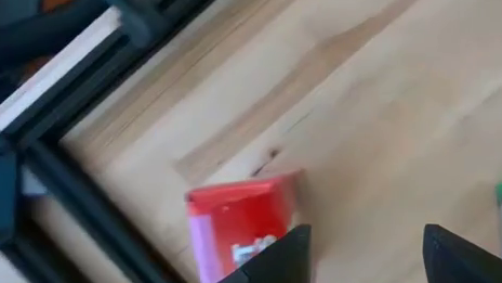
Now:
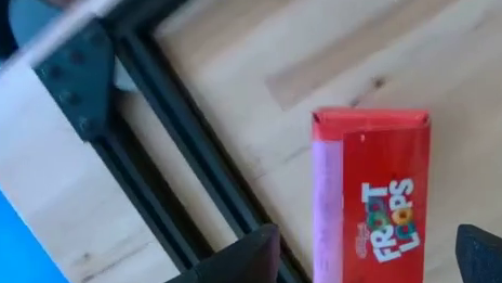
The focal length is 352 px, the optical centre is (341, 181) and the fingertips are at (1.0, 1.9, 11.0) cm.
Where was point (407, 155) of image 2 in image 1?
[265, 216]
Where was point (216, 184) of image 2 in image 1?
[135, 267]
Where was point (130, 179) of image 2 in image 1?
[44, 279]
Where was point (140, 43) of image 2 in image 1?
[46, 150]
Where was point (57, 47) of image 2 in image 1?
out of view
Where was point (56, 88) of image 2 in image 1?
out of view
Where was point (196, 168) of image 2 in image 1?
[114, 256]
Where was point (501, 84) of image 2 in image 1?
[376, 137]
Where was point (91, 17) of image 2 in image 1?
out of view
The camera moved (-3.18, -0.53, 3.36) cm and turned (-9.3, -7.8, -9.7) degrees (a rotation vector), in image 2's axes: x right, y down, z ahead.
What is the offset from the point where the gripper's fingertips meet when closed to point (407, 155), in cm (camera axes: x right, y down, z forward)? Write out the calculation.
Same point in image 1: (265, 216)
Lens distortion: small
With the camera's turn undone = (265, 216) rotated by (9.3, 7.8, 9.7) degrees = (314, 150)
Disparity in x = 314 - 407 = -93 px
Pixels from centre = 314 - 341 = -27 px
Depth = (focal length * move right - pixels from centre * move ahead) / disparity = (352 * (-3.18) - (-27) * 3.36) / (-93) = (-1119.36 - (-90.72)) / (-93) = -1028.64 / (-93) = 11.1 cm
Right of the camera = (x - centre x) * depth / focal length = (407 - 341) * 11.1 / 352 = 2.1 cm
Down from the camera = (y - centre y) * depth / focal length = (155 - 181) * 11.1 / 352 = -0.8 cm
From the fingertips = (right, down, depth) - fingertips = (2.1, -0.8, 11.1) - (1.0, 1.9, 11.0) = (1.1, -2.7, 0.1) cm
Would closing now pinch that exact spot? no
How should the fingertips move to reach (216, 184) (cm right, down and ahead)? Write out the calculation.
Same point in image 1: (135, 267)
Lens distortion: small, but there's too little parallax to triangulate reliably
Depth by eye: about 23.6 cm
Right of the camera = (x - centre x) * depth / focal length = (216 - 341) * 23.6 / 352 = -8.4 cm
Down from the camera = (y - centre y) * depth / focal length = (184 - 181) * 23.6 / 352 = 0.2 cm
From the fingertips = (right, down, depth) - fingertips = (-8.4, 0.2, 23.6) - (1.0, 1.9, 11.0) = (-9.4, -1.7, 12.6) cm
Would closing now pinch that exact spot? no
